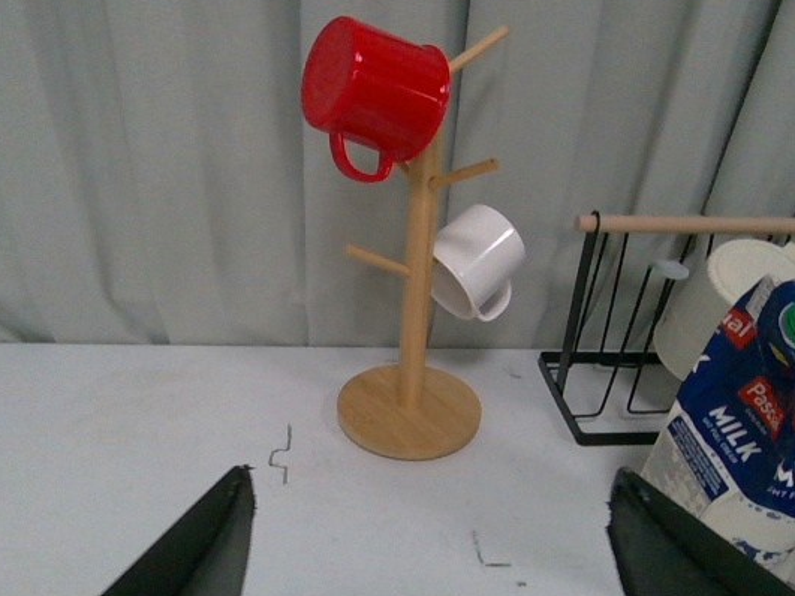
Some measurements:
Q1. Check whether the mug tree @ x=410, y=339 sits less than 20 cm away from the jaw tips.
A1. no

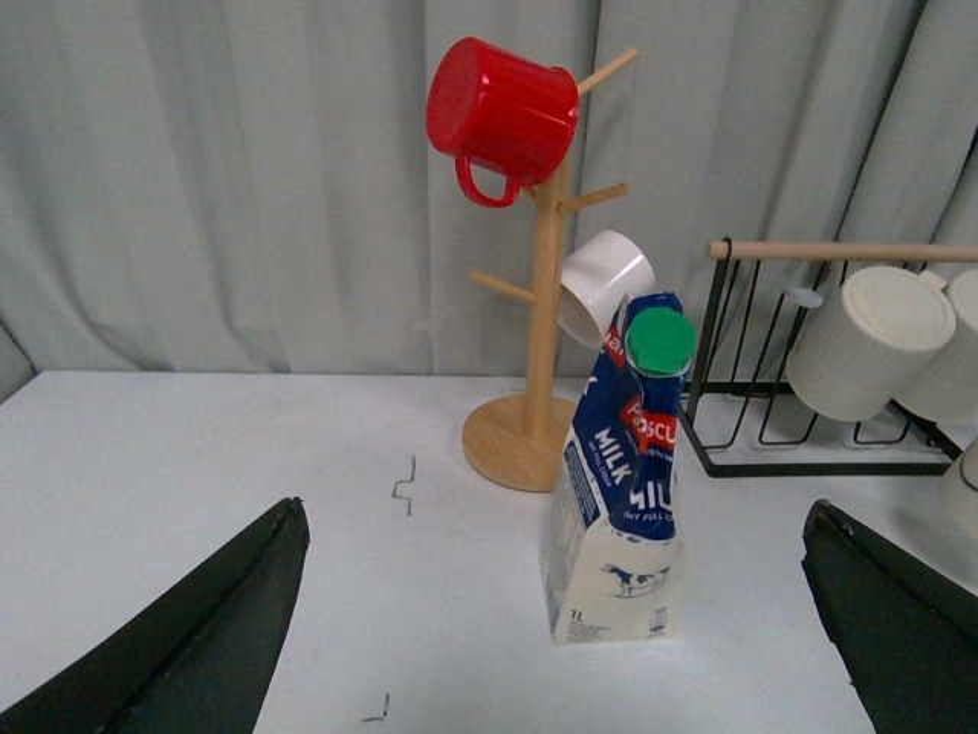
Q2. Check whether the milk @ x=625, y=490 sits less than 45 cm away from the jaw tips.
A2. yes

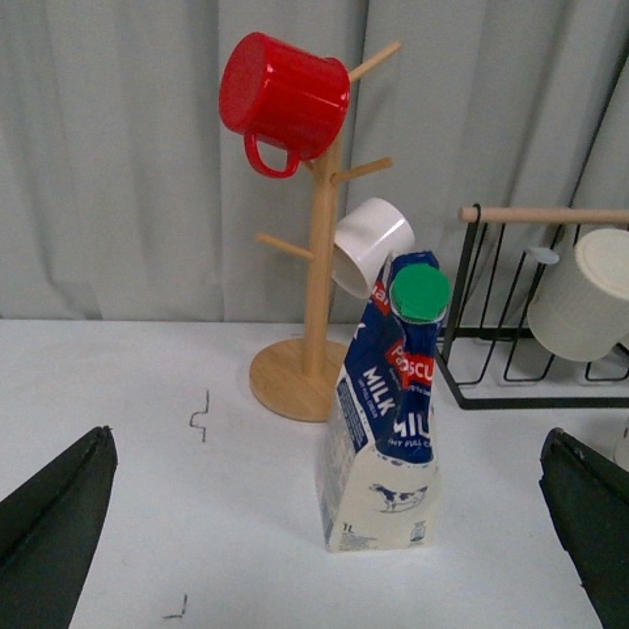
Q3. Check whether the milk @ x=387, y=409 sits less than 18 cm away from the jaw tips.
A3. no

